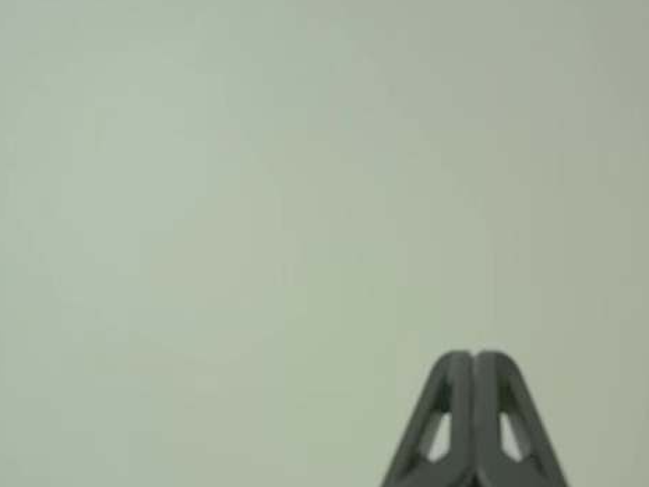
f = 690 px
Check which of pixel 166,243 and pixel 203,470 is farther from the camera.
Answer:
pixel 203,470
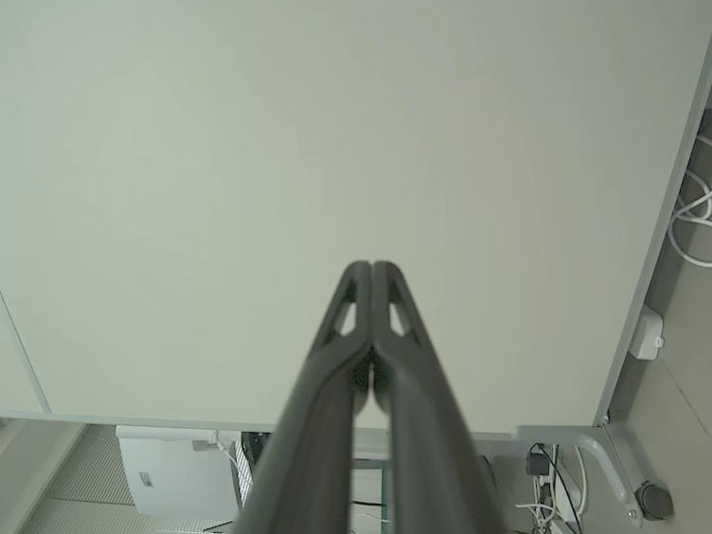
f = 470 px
Check which of pixel 123,260 and pixel 643,123 is farther from the camera.
Answer:
pixel 123,260
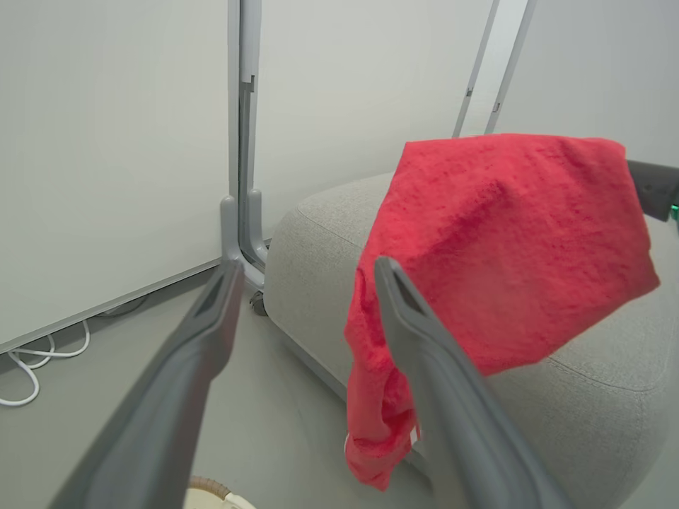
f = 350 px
Check which of pixel 368,102 and pixel 463,80 is farther from the camera.
Answer:
pixel 463,80
